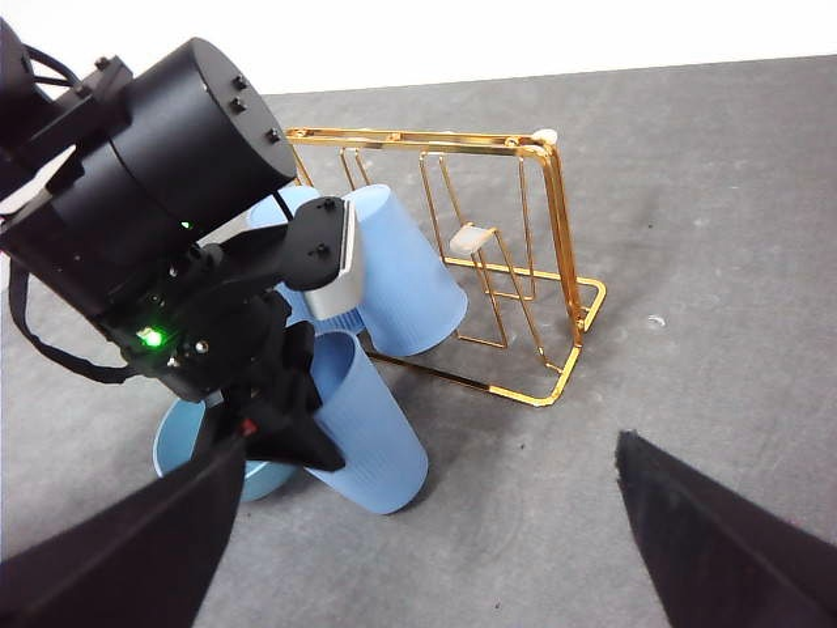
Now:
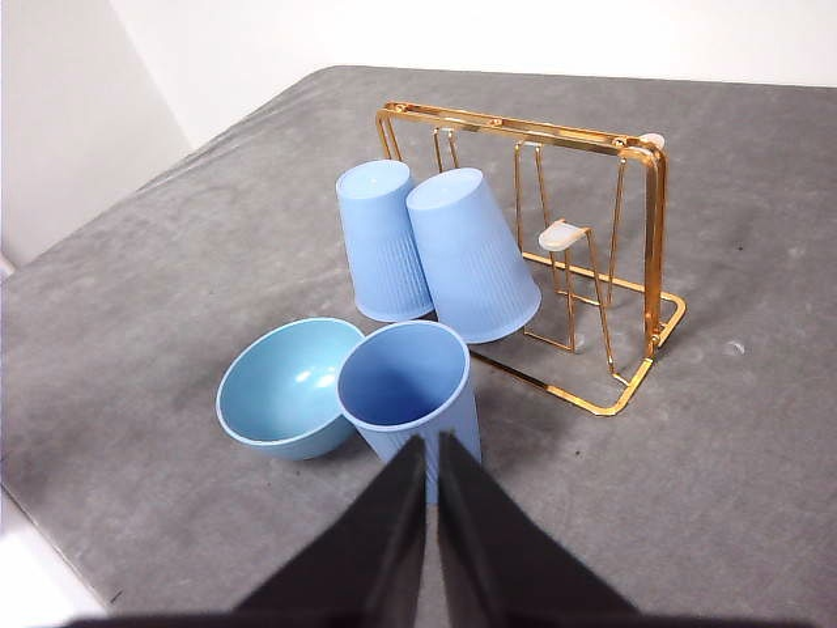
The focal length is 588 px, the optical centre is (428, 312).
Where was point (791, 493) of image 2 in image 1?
[725, 453]
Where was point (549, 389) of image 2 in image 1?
[488, 388]
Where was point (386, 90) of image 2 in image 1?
[296, 116]
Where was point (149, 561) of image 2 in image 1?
out of view
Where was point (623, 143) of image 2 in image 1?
[515, 142]
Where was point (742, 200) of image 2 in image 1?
[645, 180]
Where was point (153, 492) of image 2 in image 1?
hidden
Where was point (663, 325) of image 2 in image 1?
[587, 309]
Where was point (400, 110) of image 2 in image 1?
[301, 136]
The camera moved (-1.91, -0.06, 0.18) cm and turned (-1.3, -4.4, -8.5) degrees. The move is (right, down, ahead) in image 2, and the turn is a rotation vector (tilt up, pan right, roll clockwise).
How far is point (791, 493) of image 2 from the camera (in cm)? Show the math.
Same point in image 1: (725, 453)
Lens distortion: small
Without the rotation = (725, 453) rotated by (1.3, 4.4, 8.5) degrees = (757, 492)
Parallax in x = 757 - 791 = -34 px
Pixels from centre = 757 - 428 = 329 px
Depth = (focal length * move right - pixels from centre * move ahead) / parallax = (588 * (-1.91) - 329 * 0.18) / (-34) = (-1123.08 - 59.22) / (-34) = -1182.3 / (-34) = 34.8 cm
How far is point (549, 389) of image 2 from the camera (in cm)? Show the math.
Same point in image 1: (488, 388)
Lens distortion: small
Without the rotation = (488, 388) rotated by (1.3, 4.4, 8.5) degrees = (523, 387)
Parallax in x = 523 - 549 = -26 px
Pixels from centre = 523 - 428 = 95 px
Depth = (focal length * move right - pixels from centre * move ahead) / parallax = (588 * (-1.91) - 95 * 0.18) / (-26) = (-1123.08 - 17.1) / (-26) = -1140.18 / (-26) = 43.9 cm
